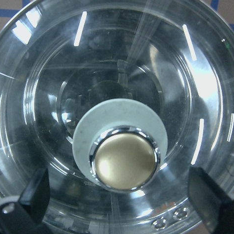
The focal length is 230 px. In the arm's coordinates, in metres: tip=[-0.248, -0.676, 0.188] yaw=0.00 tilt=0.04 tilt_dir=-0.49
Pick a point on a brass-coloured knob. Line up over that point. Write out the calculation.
Brass-coloured knob: at (124, 161)
Spot straight below the gripper: (118, 174)
Offset right in the image ≈ 0.003 m
Offset up in the image ≈ 0.016 m
Image right, in the arm's axes = (cos(yaw), sin(yaw)) = (cos(0.00), sin(0.00)) = (1.000, 0.000)
Image up, in the arm's axes = (-sin(yaw), cos(yaw)) = (0.000, 1.000)
Move = offset right × image right + offset up × image up = 0.003 × (1.000, 0.000) + 0.016 × (0.000, 1.000) = (0.003, 0.016) m
New position = tip + move = (-0.248, -0.676) + (0.003, 0.016) = (-0.245, -0.660) m
Distance to move = √(0.003² + 0.016²) = 0.016 m
Lined up before moving (within 0.02 m)? 0.016 < 0.02, so yes
